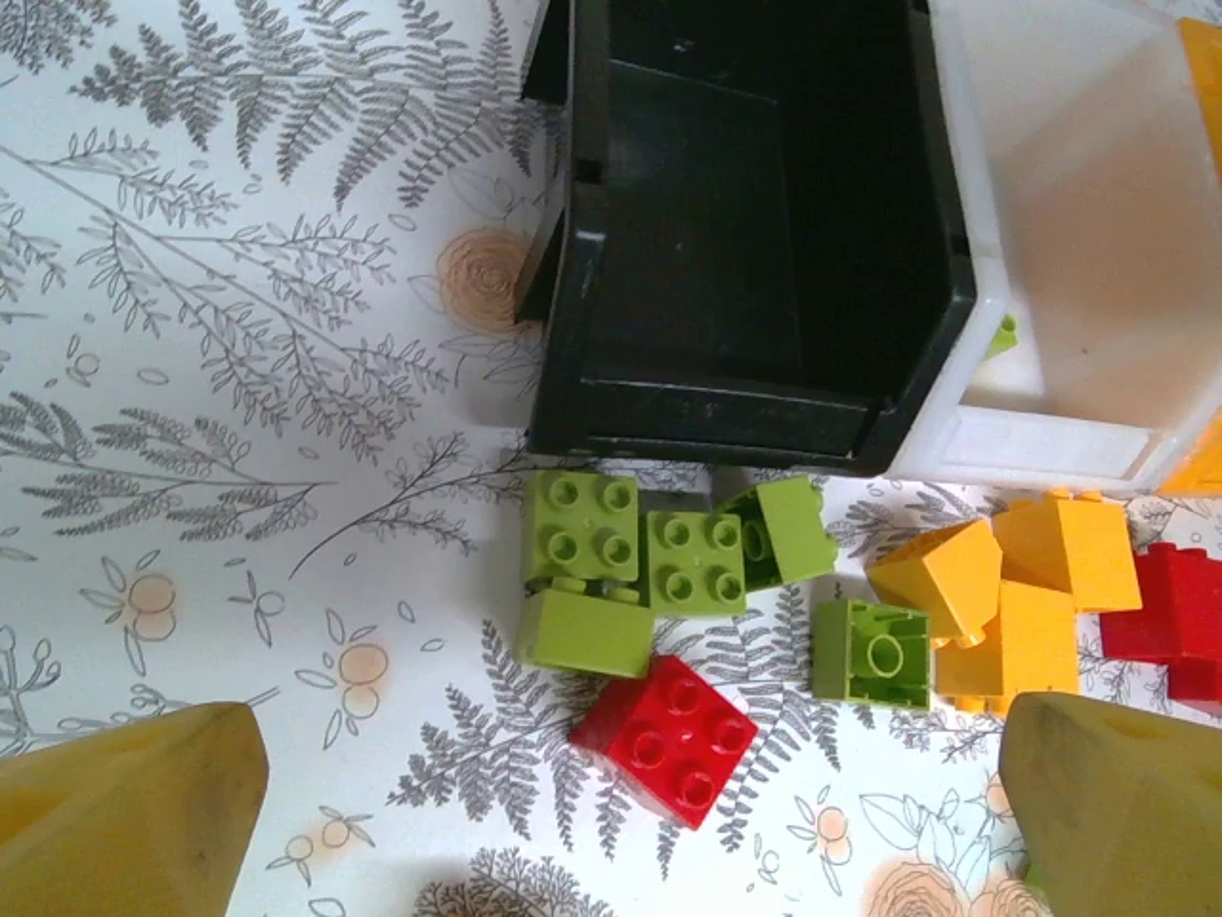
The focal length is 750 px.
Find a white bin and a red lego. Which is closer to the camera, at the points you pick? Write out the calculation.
White bin: pixel (1060, 440), depth ~ 25.9 cm
Red lego: pixel (663, 734), depth ~ 19.0 cm
Comparison: 19.0 < 25.9
Closer: red lego
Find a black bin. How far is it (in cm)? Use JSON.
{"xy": [726, 409], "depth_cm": 22.0}
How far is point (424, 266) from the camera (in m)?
0.245
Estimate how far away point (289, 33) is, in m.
0.253
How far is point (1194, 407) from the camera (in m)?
0.260
